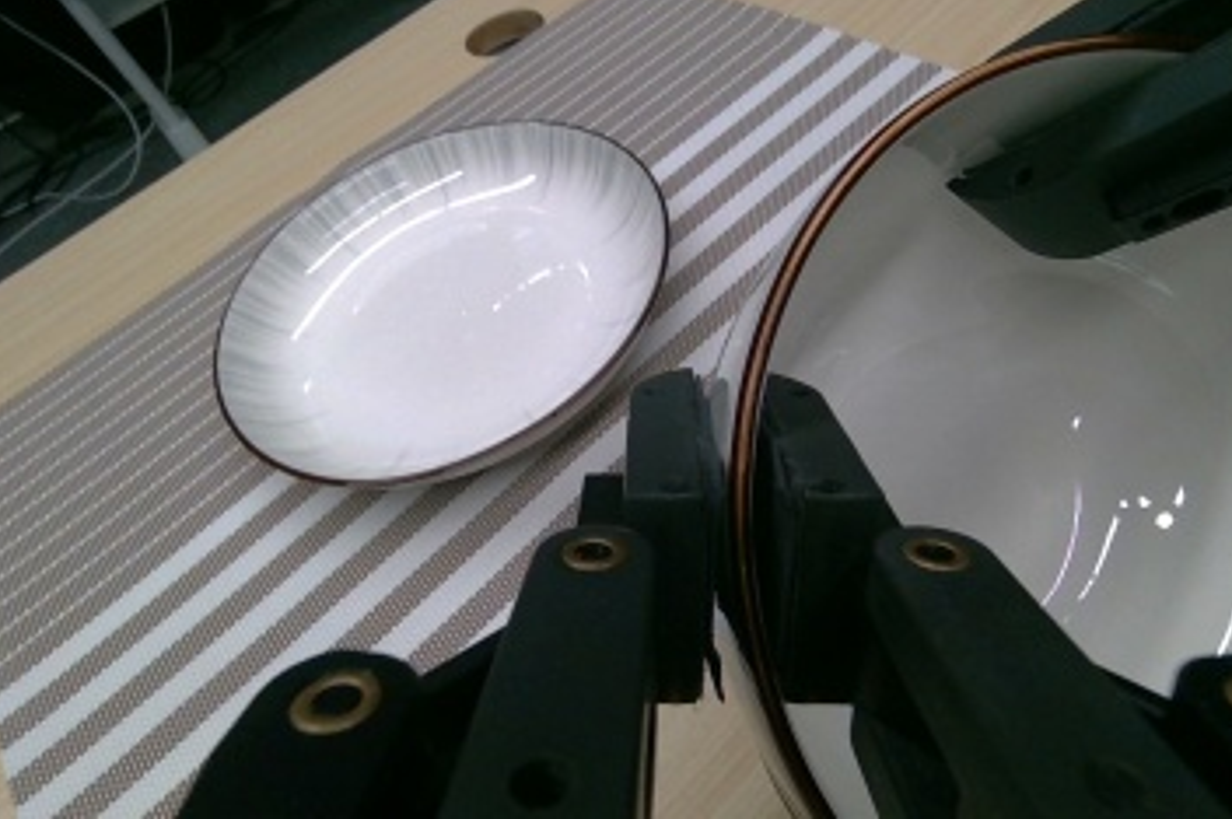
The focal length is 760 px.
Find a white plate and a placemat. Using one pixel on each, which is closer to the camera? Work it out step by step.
White plate: pixel (435, 320), depth ~ 31.0 cm
Placemat: pixel (166, 568), depth ~ 27.5 cm
Depths: 27.5 < 31.0
Closer to the camera: placemat
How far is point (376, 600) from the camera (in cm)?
25.0
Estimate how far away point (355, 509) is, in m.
0.273
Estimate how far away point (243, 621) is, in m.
0.256
